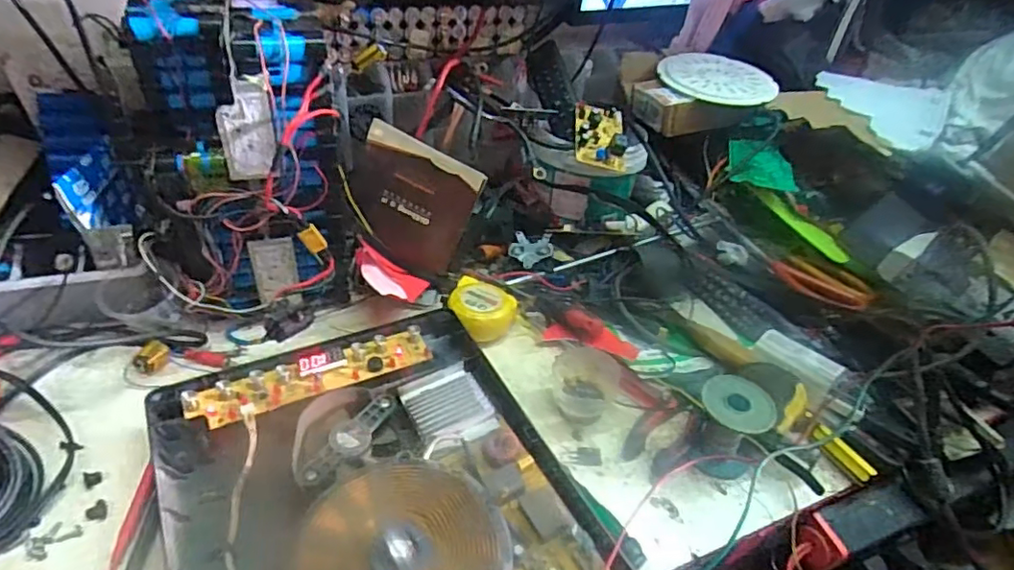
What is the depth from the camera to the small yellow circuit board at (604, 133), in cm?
67.3
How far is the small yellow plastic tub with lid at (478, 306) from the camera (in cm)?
62.8
